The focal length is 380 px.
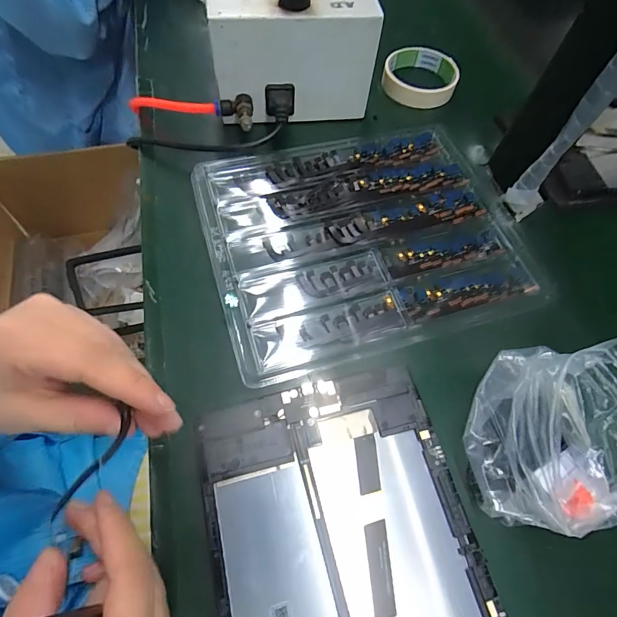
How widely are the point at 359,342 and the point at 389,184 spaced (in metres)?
0.171

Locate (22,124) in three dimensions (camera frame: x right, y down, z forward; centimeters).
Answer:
(-51.6, -33.3, 69.2)

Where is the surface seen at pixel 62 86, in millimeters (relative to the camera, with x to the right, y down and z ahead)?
(-436, -394, 679)

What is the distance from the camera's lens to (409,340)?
1.008 ft

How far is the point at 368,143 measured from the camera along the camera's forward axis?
40.0 cm

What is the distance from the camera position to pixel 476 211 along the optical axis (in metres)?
0.367

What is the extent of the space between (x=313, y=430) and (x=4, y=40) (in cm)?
78.7

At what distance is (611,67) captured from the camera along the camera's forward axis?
0.267 m

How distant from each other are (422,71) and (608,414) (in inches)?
17.20

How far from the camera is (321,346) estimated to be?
0.301 meters

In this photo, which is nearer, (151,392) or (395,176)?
(151,392)

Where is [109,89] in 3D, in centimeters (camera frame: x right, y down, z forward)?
(-35.8, -39.3, 68.8)

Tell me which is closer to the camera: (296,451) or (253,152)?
(296,451)

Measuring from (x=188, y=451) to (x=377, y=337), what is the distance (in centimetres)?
16.2

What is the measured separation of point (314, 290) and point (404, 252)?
0.303ft

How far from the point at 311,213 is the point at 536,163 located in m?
0.203

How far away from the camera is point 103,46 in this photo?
0.622m

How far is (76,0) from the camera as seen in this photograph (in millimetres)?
477

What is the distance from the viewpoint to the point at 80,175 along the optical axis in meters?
0.642

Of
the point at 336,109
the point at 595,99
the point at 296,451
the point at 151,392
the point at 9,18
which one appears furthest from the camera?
the point at 9,18

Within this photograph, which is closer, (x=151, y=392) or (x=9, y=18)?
(x=151, y=392)

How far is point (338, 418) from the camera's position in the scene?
0.836ft

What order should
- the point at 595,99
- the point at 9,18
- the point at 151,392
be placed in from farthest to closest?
1. the point at 9,18
2. the point at 595,99
3. the point at 151,392
